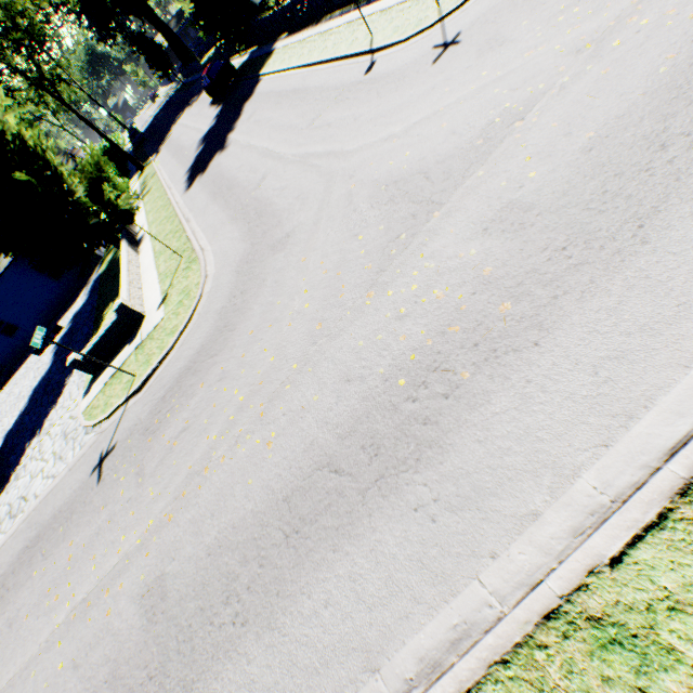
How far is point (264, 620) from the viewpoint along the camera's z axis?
14.0 ft

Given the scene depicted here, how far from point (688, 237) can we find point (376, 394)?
12.5 ft

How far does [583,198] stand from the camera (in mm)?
4449

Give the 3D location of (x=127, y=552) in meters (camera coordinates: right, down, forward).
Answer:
(-4.13, 3.88, 6.52)

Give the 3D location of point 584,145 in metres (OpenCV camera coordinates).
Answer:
(3.31, -2.79, 4.82)

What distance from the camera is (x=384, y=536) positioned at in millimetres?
3916

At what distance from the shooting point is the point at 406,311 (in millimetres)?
5293

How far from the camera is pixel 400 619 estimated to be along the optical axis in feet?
11.3

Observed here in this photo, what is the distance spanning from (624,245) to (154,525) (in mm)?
8426

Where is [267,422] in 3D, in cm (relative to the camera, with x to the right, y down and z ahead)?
(-134, 131, 593)

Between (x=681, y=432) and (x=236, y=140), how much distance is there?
19472 millimetres

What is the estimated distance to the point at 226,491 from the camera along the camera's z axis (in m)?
5.73

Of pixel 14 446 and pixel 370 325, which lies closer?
pixel 370 325

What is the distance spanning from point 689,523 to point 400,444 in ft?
8.43

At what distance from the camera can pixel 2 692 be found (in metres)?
6.74

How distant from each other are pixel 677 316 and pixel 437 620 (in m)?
3.67

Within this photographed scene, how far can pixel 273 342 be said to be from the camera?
6.94 meters

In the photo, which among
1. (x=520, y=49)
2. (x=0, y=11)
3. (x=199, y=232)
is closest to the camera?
(x=520, y=49)

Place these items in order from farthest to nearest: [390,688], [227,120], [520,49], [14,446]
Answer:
[227,120], [14,446], [520,49], [390,688]

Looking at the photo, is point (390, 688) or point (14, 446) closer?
point (390, 688)

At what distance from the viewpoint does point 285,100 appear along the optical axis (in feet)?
49.7

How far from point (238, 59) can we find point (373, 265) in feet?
114

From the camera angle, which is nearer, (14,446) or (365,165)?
(365,165)
